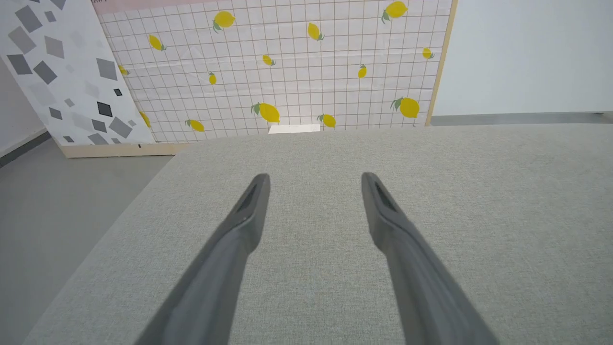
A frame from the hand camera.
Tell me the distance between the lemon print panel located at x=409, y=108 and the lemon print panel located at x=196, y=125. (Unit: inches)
36.9
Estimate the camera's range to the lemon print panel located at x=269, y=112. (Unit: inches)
40.0
